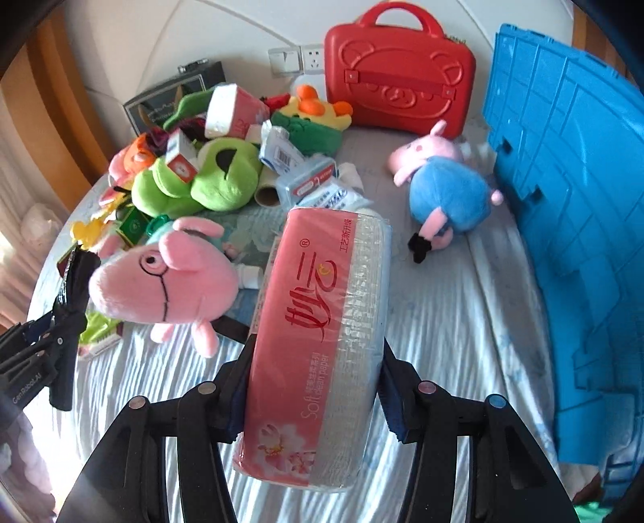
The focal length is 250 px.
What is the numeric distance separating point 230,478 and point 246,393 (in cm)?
18.0

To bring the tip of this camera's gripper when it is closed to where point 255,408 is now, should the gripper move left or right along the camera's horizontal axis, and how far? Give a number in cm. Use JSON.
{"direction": "left", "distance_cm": 2.4}

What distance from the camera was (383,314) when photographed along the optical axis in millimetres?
95

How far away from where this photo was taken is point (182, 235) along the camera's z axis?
0.517 feet

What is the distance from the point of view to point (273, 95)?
1.745ft

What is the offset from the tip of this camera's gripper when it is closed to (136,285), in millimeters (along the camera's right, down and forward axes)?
(-123, -30, 7)

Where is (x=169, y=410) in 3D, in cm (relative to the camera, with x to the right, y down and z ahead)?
(-5.1, 4.7, 6.6)

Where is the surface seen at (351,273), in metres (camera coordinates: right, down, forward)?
(0.014, -0.001, 0.098)

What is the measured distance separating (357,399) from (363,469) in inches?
6.31

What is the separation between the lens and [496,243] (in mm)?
282

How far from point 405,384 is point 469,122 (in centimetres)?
72.5

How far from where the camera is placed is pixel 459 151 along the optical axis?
0.286 m

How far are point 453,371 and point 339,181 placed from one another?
259mm

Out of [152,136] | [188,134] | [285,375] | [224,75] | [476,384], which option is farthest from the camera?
[224,75]

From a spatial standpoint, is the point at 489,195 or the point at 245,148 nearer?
the point at 489,195

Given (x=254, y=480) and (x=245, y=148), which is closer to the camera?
(x=254, y=480)

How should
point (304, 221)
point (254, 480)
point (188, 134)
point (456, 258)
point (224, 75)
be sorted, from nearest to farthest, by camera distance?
point (304, 221), point (254, 480), point (456, 258), point (188, 134), point (224, 75)

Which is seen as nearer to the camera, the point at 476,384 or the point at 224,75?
the point at 476,384

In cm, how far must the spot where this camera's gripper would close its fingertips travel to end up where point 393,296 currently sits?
15.2

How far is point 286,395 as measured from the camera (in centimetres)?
8.1

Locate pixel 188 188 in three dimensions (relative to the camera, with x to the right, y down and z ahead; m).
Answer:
(-0.169, -0.114, 0.282)

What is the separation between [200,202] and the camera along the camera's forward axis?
29.8cm

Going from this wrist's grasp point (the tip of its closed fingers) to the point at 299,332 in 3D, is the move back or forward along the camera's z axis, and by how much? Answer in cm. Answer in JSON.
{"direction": "back", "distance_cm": 4.0}

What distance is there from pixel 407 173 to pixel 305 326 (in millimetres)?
273

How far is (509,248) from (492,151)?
300mm

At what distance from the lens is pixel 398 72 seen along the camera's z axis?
31.5cm

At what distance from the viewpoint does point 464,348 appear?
0.718 feet
